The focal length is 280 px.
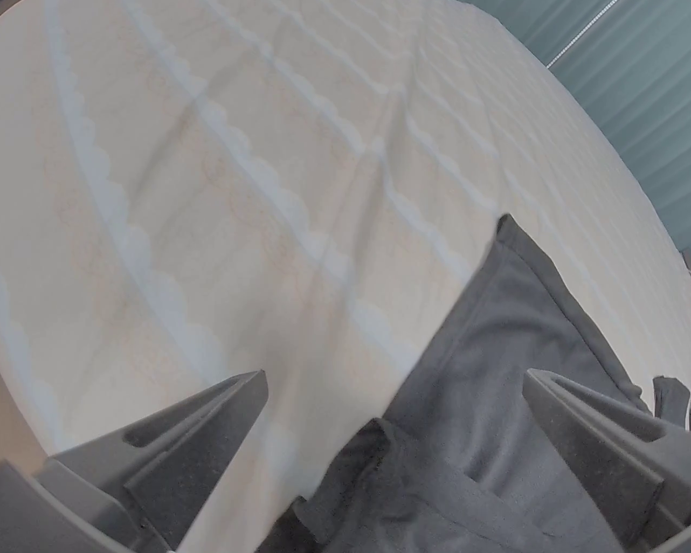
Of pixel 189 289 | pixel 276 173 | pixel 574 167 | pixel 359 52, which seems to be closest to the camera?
pixel 189 289

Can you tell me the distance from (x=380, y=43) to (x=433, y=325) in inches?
12.87

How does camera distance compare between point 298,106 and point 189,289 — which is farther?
point 298,106

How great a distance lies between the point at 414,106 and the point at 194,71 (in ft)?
0.628

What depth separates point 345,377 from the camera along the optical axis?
13.5 cm

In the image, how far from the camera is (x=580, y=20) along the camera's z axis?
2.139 feet

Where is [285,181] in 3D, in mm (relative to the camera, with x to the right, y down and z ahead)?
(-36, -54, 157)

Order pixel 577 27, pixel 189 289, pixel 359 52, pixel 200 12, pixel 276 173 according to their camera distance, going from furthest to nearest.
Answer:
pixel 577 27, pixel 359 52, pixel 200 12, pixel 276 173, pixel 189 289

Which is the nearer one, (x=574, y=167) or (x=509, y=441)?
(x=509, y=441)

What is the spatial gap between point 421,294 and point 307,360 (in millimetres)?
79

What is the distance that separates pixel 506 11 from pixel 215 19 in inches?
61.31

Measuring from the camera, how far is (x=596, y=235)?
0.999ft

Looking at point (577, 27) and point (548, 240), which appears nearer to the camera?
point (548, 240)

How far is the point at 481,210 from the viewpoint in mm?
214

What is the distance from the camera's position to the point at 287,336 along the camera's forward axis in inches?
5.15

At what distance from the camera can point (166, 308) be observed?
0.115 m

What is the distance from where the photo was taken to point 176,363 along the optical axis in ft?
0.362

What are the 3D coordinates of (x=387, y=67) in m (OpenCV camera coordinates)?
(0.038, -0.221, 0.246)

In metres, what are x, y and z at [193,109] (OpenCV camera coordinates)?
(-0.100, -0.100, 0.149)

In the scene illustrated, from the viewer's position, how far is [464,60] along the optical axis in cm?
34.4

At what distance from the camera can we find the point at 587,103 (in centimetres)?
87.8

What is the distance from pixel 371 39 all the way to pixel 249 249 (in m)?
0.306

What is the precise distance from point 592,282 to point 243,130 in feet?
1.261
